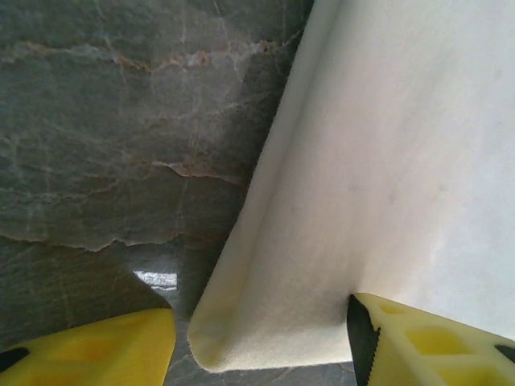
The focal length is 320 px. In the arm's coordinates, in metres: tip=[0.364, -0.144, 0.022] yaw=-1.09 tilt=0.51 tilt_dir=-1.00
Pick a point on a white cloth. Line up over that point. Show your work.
White cloth: at (381, 193)
Spot straight below the gripper: (257, 310)
Error right in the image ≈ 0.043 m
Error up in the image ≈ 0.030 m
Image right, in the arm's axes = (cos(yaw), sin(yaw)) = (cos(-1.09), sin(-1.09)) = (0.462, -0.887)
Image up, in the arm's axes = (-sin(yaw), cos(yaw)) = (0.887, 0.462)
Move = error right × image right + error up × image up = 0.043 × (0.462, -0.887) + 0.030 × (0.887, 0.462) = (0.046, -0.024) m
Goal = tip + move = (0.364, -0.144) + (0.046, -0.024) = (0.410, -0.168) m
Distance to move = √(0.046² + (-0.024)²) = 0.052 m
Lined up before moving (within 0.02 m)? 0.052 ≥ 0.02, so no
